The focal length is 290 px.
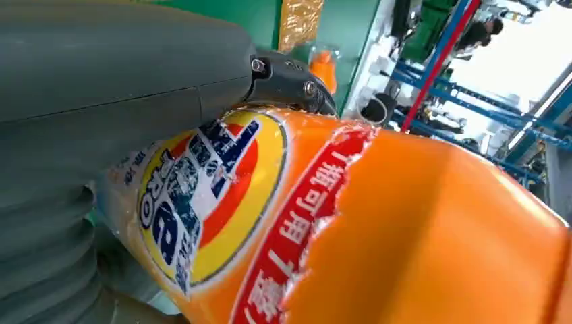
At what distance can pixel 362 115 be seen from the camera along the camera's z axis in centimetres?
104.4

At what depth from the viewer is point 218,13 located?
345mm
